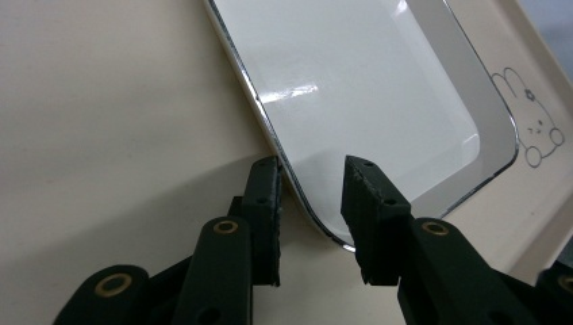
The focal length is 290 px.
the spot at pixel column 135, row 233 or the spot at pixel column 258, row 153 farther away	the spot at pixel column 258, row 153
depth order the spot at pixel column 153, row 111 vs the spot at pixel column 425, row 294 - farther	the spot at pixel column 153, row 111
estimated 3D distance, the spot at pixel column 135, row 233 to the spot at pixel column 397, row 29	19.0 cm
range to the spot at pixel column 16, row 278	8.3 cm
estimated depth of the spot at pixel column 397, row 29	19.0 cm
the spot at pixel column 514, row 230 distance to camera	17.2 cm
